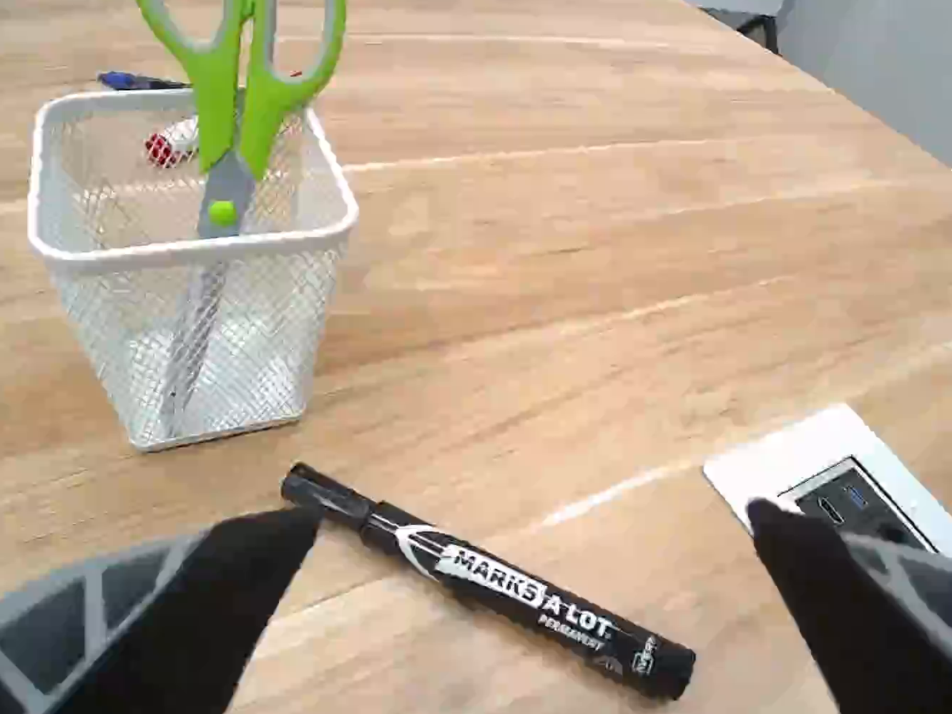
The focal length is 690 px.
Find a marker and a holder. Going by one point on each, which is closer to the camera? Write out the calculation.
Marker: at (491, 581), depth ≈ 24.3 cm
Holder: at (190, 274), depth ≈ 20.0 cm
Depths: 20.0 < 24.3
Closer: holder
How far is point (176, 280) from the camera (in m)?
0.199
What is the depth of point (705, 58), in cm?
77.6
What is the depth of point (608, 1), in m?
0.846
